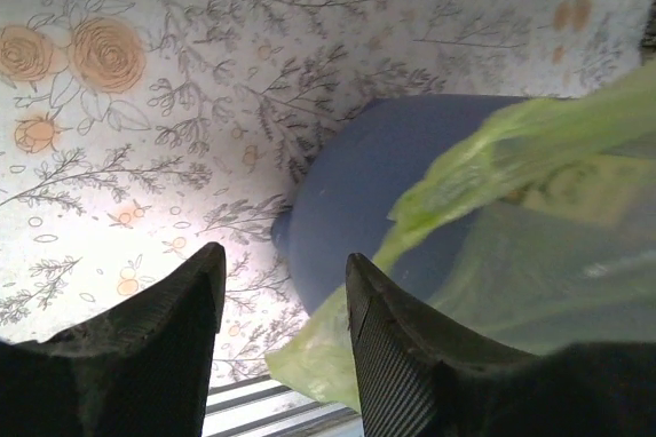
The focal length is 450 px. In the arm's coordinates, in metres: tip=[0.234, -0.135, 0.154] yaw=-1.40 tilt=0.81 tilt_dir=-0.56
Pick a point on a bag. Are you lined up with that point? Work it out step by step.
Bag: at (555, 271)
Spot straight below the gripper: (139, 166)
Gap right in the image ≈ 0.079 m
Gap up in the image ≈ -0.003 m
Image right, in the arm's axes = (cos(yaw), sin(yaw)) = (cos(-1.40), sin(-1.40)) = (0.170, -0.985)
Image up, in the arm's axes = (-sin(yaw), cos(yaw)) = (0.985, 0.170)
Move = gap right × image right + gap up × image up = 0.079 × (0.170, -0.985) + (-0.003) × (0.985, 0.170) = (0.010, -0.078) m
Goal = tip + move = (0.234, -0.135) + (0.010, -0.078) = (0.244, -0.213) m
Length of the move = √(0.010² + (-0.078)²) = 0.079 m
Lined up (within 0.02 m)? 0.079 ≥ 0.02, so no
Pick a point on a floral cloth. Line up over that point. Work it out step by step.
Floral cloth: at (137, 88)
Spot straight below the gripper: (139, 166)
Gap right in the image ≈ 0.003 m
Gap up in the image ≈ 0.046 m
Image right, in the arm's axes = (cos(yaw), sin(yaw)) = (cos(-1.40), sin(-1.40)) = (0.170, -0.985)
Image up, in the arm's axes = (-sin(yaw), cos(yaw)) = (0.985, 0.170)
Move = gap right × image right + gap up × image up = 0.003 × (0.170, -0.985) + 0.046 × (0.985, 0.170) = (0.046, 0.005) m
Goal = tip + move = (0.234, -0.135) + (0.046, 0.005) = (0.280, -0.130) m
Length of the move = √(0.046² + 0.005²) = 0.046 m
Lined up already (within 0.02 m)? 0.046 ≥ 0.02, so no
